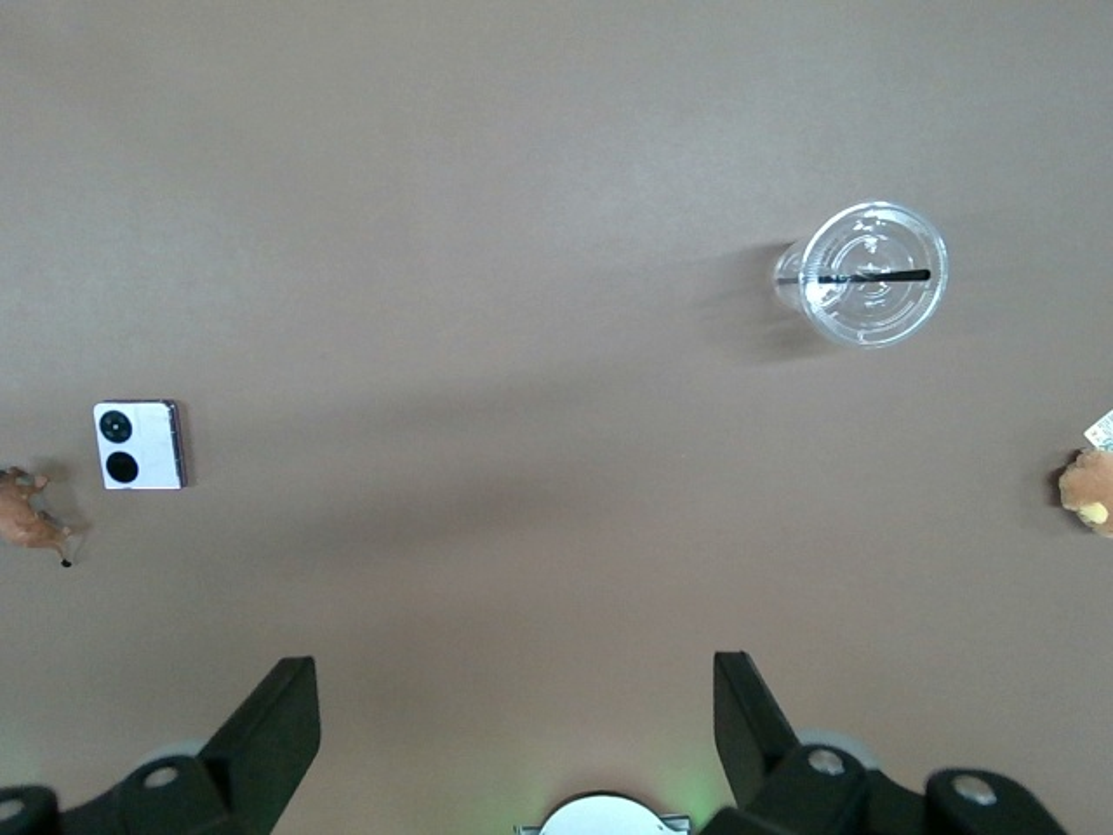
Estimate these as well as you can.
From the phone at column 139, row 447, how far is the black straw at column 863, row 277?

0.639m.

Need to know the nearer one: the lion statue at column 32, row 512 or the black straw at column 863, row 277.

The black straw.

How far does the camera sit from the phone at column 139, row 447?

0.629m.

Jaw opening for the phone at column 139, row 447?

0.080m.

